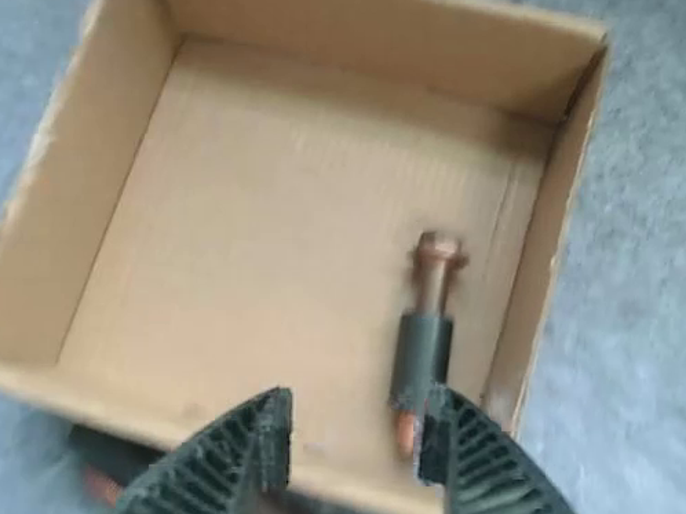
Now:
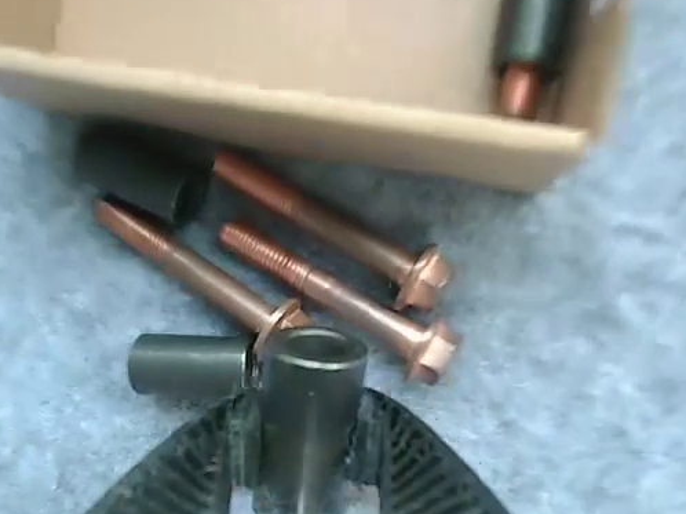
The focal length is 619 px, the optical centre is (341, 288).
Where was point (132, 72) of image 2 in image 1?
[139, 421]
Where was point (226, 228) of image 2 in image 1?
hidden
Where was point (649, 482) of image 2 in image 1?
out of view
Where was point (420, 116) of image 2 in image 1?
[357, 490]
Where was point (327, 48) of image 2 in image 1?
[296, 366]
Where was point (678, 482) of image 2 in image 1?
out of view
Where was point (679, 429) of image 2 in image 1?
out of view
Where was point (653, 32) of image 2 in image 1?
[549, 393]
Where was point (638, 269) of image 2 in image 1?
out of view
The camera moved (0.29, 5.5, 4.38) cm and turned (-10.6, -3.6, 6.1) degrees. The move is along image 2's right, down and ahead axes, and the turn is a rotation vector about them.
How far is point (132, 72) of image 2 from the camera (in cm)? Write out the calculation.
Match in image 1: (139, 421)
Lens distortion: small
Corrected for the turn = (139, 421) rotated by (10.6, 3.6, -6.1) degrees = (194, 321)
Parallax in y = 321 − 72 = 249 px
Pixels from centre = 321 − 288 = 33 px
Depth = (focal length × move down − pixels from centre × move ahead) / parallax = (619 × 5.5 − 33 × 4.38) / 249 = (3404.5 − 144.54) / 249 = 3259.96 / 249 = 13.1 cm
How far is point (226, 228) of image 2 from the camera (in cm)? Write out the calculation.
Match in image 1: hidden, so can't triangulate
Depth ≈ 17.7 cm
